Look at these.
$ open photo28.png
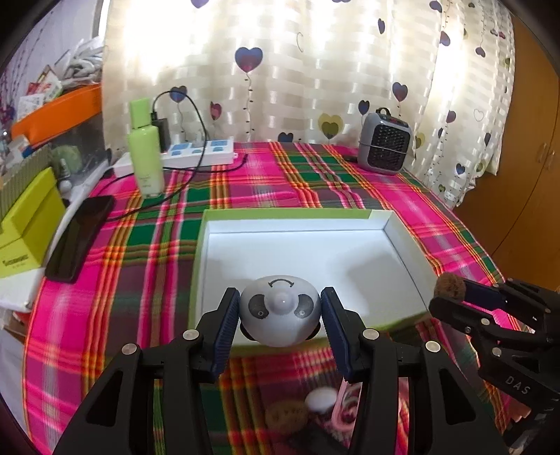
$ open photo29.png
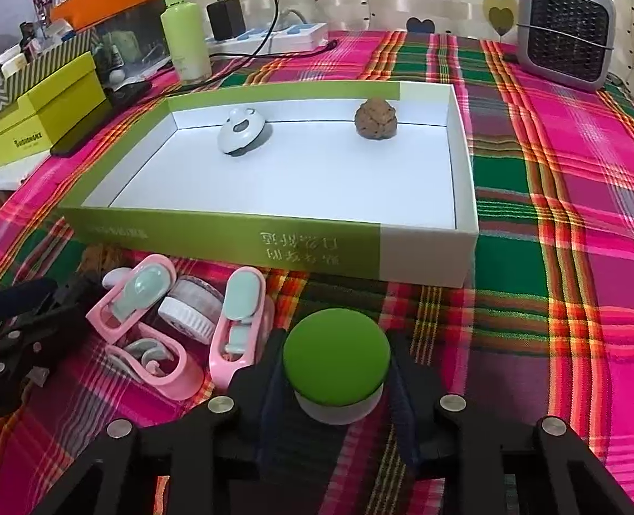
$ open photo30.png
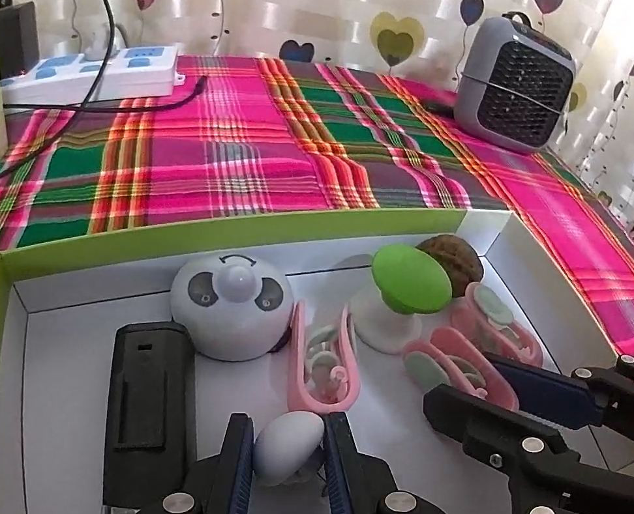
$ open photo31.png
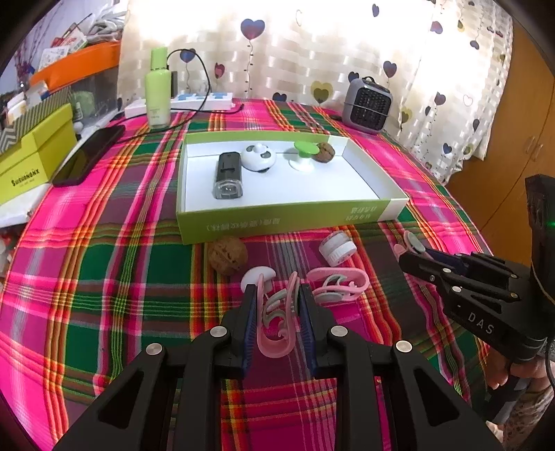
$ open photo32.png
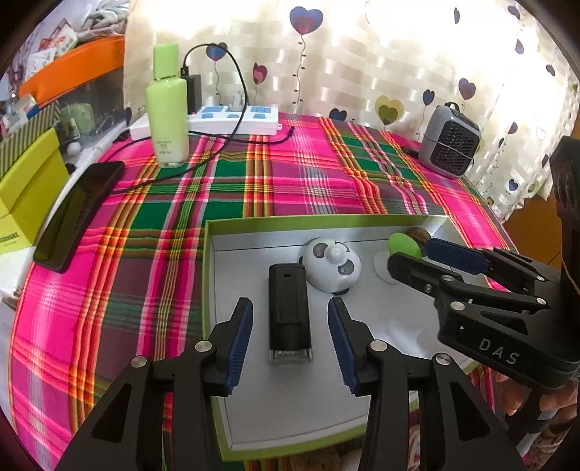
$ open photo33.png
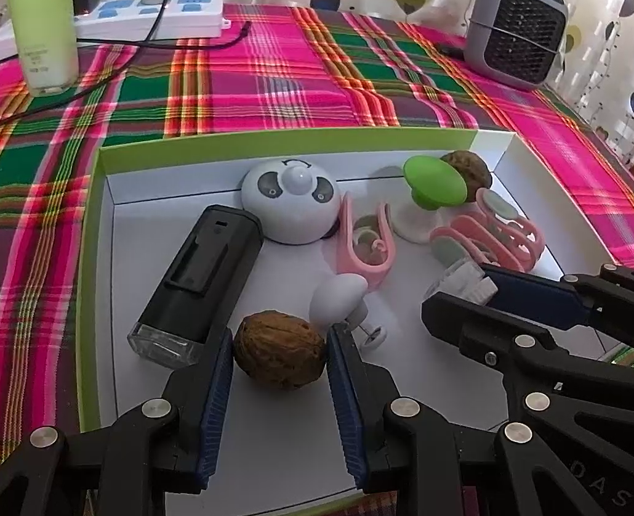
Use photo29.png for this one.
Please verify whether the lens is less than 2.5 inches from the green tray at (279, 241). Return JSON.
{"result": false}

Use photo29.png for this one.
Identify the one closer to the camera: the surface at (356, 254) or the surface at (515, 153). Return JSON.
{"result": "surface at (356, 254)"}

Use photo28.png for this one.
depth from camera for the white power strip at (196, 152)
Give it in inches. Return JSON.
{"result_in": 14.1}

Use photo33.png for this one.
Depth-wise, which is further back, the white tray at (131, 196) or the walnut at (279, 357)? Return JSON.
{"result": "white tray"}

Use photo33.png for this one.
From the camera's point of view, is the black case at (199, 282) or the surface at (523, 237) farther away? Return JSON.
{"result": "surface at (523, 237)"}

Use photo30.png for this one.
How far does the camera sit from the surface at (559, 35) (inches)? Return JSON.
{"result_in": 18.0}

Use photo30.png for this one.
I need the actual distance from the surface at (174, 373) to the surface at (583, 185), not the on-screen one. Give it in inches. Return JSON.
{"result_in": 18.8}

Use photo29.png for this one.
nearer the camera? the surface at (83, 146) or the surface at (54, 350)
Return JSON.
{"result": "surface at (54, 350)"}

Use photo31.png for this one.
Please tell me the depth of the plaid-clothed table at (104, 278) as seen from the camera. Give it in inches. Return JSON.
{"result_in": 5.1}

